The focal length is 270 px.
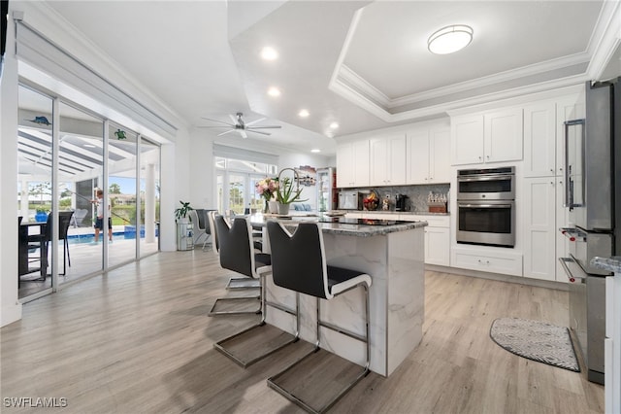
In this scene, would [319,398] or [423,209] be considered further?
[423,209]

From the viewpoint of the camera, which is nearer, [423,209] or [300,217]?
[300,217]

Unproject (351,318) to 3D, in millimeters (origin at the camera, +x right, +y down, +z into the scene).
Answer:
(278, 750, 1825)

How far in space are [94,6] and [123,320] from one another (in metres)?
2.90

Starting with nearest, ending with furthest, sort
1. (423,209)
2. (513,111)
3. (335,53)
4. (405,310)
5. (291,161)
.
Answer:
1. (405,310)
2. (335,53)
3. (513,111)
4. (423,209)
5. (291,161)

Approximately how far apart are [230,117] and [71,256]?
11.7 ft

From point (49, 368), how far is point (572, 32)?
209 inches

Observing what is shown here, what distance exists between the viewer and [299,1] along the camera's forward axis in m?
1.78

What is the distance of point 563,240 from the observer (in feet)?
10.6

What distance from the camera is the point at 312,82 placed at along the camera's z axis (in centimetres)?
298

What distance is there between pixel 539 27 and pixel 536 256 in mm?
2565

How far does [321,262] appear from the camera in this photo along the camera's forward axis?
1.43m

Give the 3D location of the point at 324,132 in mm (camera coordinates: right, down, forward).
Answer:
(273, -1443, 5254)

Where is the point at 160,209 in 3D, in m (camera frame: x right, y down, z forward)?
(-3.30, 0.05, 5.95)

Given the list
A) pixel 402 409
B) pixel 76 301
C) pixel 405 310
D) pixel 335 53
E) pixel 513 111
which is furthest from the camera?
pixel 513 111

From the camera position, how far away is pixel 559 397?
1.48m

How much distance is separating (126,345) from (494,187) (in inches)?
174

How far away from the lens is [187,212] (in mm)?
6059

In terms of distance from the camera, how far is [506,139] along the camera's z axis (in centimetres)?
359

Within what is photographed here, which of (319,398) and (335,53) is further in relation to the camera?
(335,53)

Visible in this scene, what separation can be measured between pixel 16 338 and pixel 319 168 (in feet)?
28.3

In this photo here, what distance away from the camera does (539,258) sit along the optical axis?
338cm

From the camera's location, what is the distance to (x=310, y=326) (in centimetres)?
208
